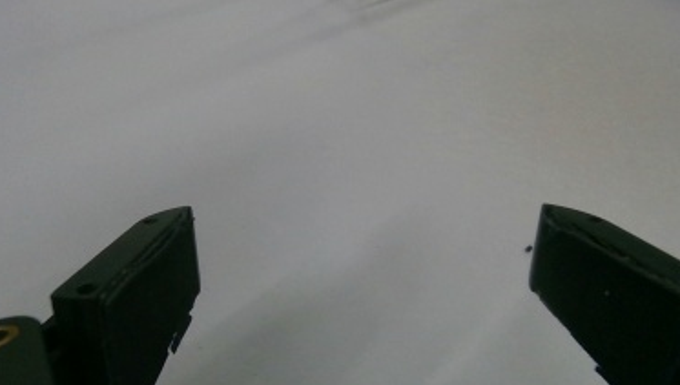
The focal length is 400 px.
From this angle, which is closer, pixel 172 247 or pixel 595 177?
pixel 172 247

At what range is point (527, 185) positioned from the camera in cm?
18.3

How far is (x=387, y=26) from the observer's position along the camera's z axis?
250 millimetres

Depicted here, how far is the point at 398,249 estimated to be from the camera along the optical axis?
0.505ft

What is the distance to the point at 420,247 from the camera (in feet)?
0.510

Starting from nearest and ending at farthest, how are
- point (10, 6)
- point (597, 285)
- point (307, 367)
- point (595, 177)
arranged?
point (597, 285) → point (307, 367) → point (595, 177) → point (10, 6)

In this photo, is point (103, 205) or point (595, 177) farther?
point (595, 177)

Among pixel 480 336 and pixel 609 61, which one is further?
pixel 609 61

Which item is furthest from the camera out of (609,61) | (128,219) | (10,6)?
(609,61)

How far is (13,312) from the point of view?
121 millimetres

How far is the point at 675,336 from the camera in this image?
62 millimetres

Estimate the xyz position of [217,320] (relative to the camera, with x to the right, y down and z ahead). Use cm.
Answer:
(-4.1, 4.2, 12.8)

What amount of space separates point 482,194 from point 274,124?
9.9 centimetres

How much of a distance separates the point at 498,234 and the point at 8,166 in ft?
0.661

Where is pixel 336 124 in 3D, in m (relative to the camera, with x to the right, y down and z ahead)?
(-0.002, -0.032, 0.191)

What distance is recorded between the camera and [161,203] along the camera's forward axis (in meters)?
0.153

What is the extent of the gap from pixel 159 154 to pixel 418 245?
115 mm

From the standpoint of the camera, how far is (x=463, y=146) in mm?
193

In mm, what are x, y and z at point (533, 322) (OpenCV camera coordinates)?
(69, 46, 143)

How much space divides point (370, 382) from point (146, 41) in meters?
0.205

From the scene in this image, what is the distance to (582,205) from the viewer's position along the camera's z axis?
0.179 meters

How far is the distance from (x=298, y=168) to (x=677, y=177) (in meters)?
0.183
